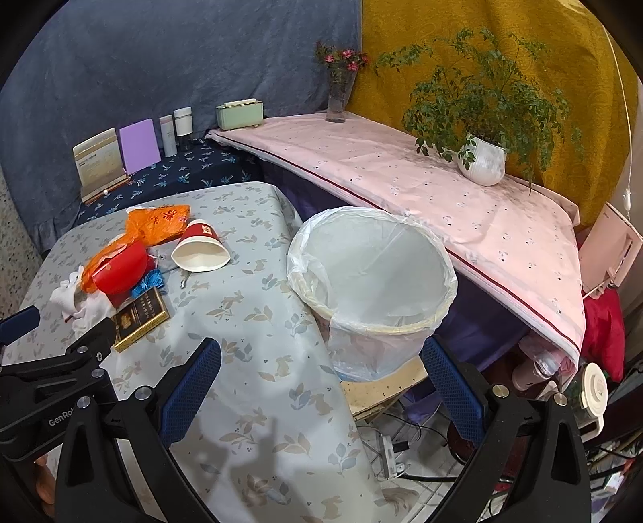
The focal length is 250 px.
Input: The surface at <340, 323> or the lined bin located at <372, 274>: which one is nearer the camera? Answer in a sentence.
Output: That would be the surface at <340, 323>.
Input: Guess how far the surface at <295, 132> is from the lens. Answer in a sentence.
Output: It's roughly 83.3 cm from the lens.
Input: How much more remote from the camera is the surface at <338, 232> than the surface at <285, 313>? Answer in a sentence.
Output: It's 15.9 cm farther away.
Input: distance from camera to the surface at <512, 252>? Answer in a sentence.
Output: I'd say 37.0 cm.
